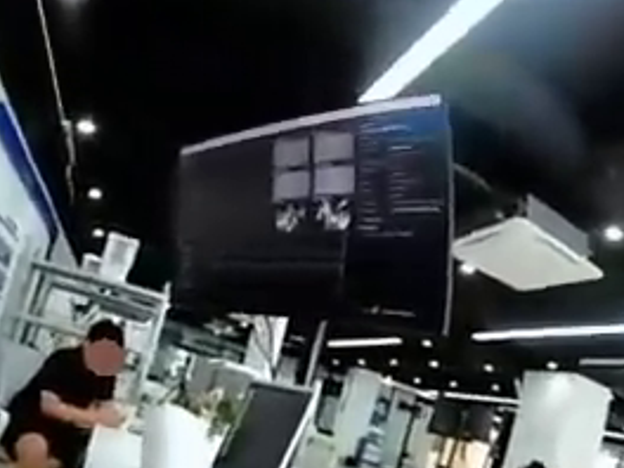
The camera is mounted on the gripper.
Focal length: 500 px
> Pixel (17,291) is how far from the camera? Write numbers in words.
Four hundred eighteen centimetres
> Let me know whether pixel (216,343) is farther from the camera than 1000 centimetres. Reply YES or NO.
NO
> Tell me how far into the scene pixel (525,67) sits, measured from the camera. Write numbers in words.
Two hundred twenty-eight centimetres
